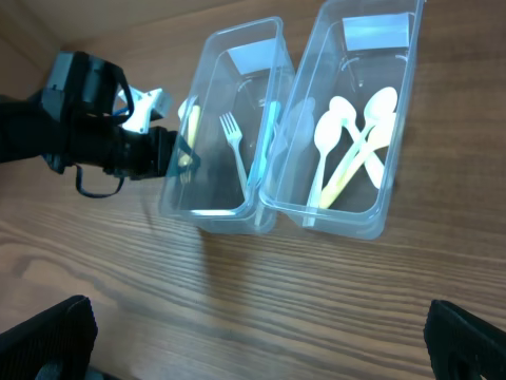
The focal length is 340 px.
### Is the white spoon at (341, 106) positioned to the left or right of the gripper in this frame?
right

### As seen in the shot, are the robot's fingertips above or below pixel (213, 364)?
above

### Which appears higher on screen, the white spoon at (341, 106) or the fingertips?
the white spoon at (341, 106)

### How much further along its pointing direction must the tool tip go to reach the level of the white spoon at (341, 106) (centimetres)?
42.1

